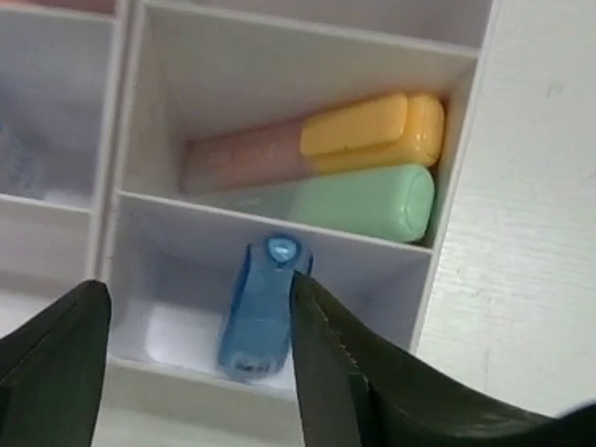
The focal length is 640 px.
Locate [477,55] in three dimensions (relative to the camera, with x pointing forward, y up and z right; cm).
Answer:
(17.1, 4.4, 4.6)

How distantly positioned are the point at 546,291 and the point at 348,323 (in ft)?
0.61

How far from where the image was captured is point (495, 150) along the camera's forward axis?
289 millimetres

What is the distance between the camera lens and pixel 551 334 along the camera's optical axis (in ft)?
0.89

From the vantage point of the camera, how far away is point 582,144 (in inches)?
11.50

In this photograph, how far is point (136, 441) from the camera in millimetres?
250

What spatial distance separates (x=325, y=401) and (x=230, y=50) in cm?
12.1

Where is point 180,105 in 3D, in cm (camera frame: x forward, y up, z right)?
(22.8, 4.3, -4.3)

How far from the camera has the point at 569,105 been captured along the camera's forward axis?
29.7 cm

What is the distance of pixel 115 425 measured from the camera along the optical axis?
25.1 cm

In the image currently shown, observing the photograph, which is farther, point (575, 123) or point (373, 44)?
point (575, 123)

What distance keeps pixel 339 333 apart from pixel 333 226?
0.09 meters

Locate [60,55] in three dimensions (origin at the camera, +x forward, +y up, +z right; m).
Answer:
(0.187, 0.052, -0.073)

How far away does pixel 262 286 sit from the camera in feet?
0.66

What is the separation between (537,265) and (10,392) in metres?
0.24

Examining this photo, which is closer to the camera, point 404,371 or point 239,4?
point 404,371

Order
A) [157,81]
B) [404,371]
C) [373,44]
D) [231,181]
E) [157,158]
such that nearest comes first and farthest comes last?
[404,371]
[373,44]
[157,81]
[157,158]
[231,181]

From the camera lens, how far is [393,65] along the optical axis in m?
0.18

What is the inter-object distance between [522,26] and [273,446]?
218 mm

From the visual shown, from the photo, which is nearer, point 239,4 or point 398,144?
point 398,144

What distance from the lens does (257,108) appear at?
22.1cm

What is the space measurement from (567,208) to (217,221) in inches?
6.58

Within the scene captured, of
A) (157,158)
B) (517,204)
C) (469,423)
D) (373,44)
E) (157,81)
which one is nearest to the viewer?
(469,423)
